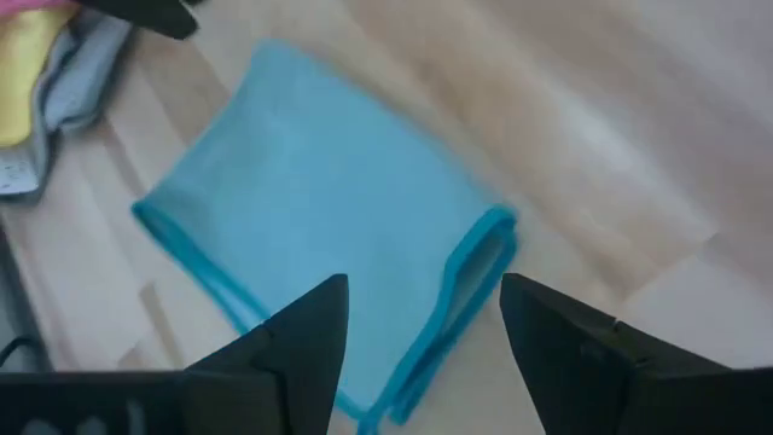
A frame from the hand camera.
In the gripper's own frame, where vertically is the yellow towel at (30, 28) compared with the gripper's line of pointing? Jog 3.4 inches up.
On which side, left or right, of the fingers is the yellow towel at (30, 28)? I'd say left.
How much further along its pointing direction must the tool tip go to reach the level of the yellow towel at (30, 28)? 8.4 inches forward.
